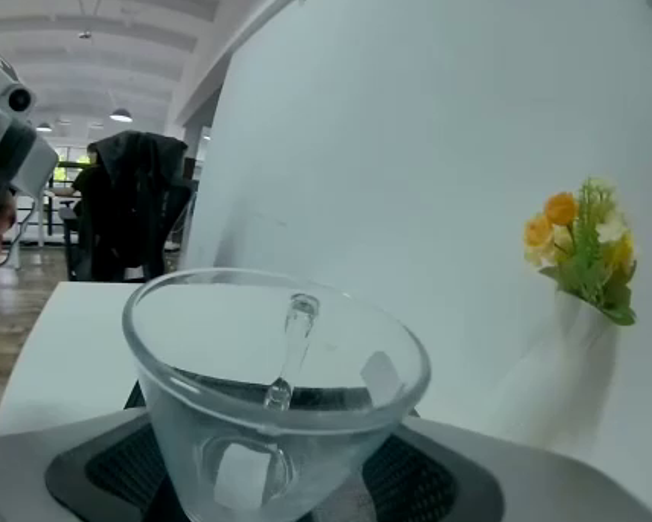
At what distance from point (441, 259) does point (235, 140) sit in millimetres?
1262

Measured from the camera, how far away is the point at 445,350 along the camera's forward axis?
39.1 centimetres

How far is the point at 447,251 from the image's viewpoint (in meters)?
0.421

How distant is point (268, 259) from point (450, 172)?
613 mm

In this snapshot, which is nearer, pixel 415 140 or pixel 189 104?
pixel 415 140

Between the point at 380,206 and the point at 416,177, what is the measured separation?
0.099 m

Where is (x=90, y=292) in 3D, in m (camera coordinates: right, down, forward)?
(-0.436, 0.048, 0.285)

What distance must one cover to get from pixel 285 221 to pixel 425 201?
45.8cm

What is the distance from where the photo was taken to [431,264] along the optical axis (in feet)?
1.438

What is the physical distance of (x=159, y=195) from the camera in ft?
2.468

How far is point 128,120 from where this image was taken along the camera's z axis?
360.1 cm

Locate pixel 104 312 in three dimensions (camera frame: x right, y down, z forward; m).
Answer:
(-0.367, 0.079, 0.264)

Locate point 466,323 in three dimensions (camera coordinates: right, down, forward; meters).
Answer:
(0.245, 0.098, 0.376)

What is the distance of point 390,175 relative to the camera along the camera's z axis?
1.704 ft

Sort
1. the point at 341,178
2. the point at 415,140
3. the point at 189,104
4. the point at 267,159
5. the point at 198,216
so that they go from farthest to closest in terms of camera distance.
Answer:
1. the point at 189,104
2. the point at 198,216
3. the point at 267,159
4. the point at 341,178
5. the point at 415,140

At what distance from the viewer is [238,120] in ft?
3.996

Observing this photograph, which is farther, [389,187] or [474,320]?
[389,187]

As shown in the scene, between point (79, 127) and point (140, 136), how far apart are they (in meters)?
5.651

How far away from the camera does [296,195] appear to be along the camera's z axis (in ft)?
2.465

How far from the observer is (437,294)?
420 mm

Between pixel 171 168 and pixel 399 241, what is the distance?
84.7 cm

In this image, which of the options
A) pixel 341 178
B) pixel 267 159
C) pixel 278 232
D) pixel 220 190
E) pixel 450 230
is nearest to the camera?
pixel 450 230

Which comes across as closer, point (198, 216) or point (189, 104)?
point (198, 216)
